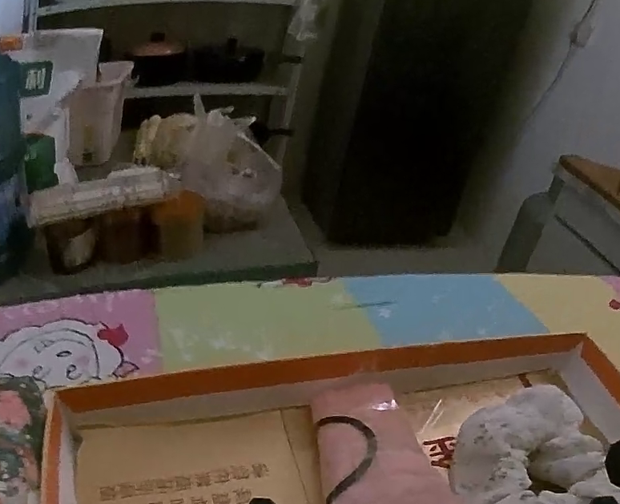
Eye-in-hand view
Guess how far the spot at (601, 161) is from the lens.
151 centimetres
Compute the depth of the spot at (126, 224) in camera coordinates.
82 centimetres
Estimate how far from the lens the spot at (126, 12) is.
164 centimetres
